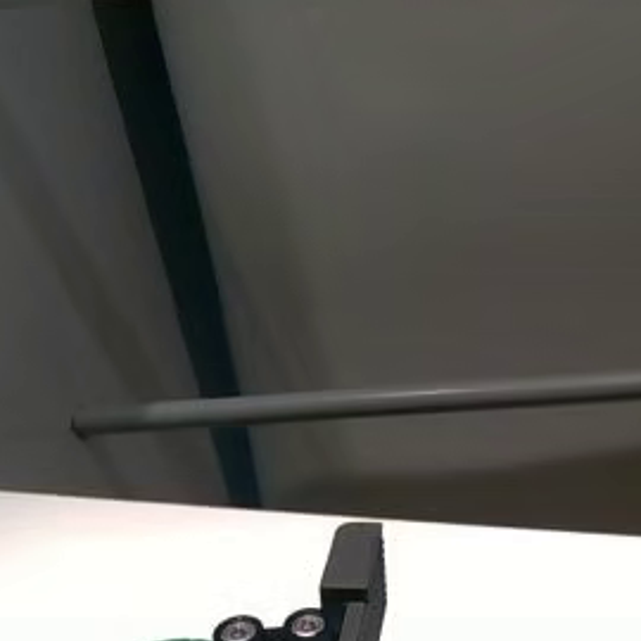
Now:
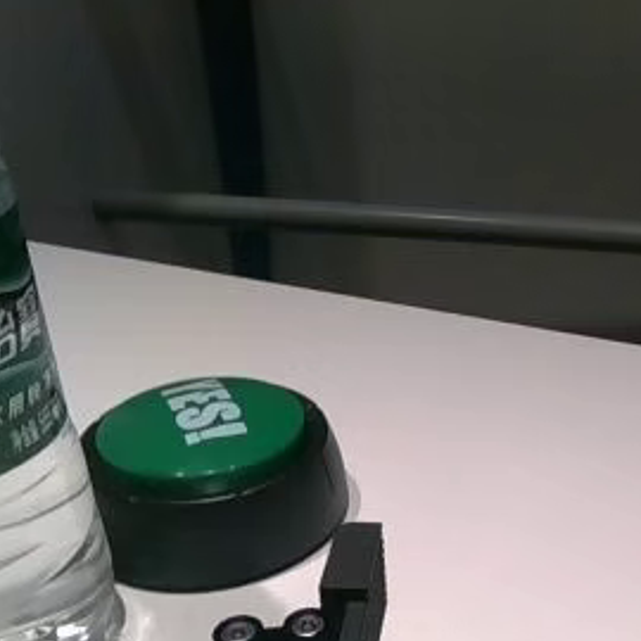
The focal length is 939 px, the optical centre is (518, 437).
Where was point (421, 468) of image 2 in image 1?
out of view
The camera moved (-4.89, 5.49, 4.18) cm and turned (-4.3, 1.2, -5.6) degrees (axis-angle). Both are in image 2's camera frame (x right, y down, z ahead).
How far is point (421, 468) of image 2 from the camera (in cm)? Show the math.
Same point in image 1: out of view, so can't triangulate
Depth ≈ 32.6 cm
